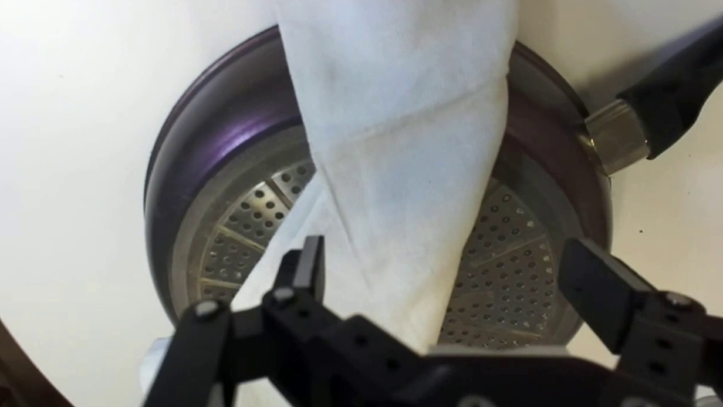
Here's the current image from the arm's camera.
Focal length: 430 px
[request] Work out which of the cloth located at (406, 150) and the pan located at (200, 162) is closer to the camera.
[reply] cloth
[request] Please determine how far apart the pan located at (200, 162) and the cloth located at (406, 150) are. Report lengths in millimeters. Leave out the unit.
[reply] 110
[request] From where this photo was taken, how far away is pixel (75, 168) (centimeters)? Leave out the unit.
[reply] 28.4
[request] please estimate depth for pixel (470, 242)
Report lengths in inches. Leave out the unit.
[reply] 9.1
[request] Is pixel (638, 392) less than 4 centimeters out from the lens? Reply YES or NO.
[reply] NO
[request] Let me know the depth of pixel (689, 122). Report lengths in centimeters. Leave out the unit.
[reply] 23.0
